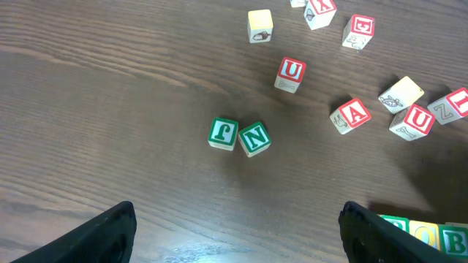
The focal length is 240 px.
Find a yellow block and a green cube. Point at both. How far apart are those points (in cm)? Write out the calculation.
Yellow block: pixel (260, 20), depth ~ 31.6 cm
Green cube: pixel (254, 138), depth ~ 27.3 cm
Difference across the image ~ 15.6 cm
Depth difference = 31.6 - 27.3 = 4.3 cm
Total distance = sqrt(difference across the image**2 + depth difference**2) = sqrt(15.6**2 + 4.3**2) = 16.2 cm
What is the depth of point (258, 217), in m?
0.28
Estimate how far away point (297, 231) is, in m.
0.27
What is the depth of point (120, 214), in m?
0.09
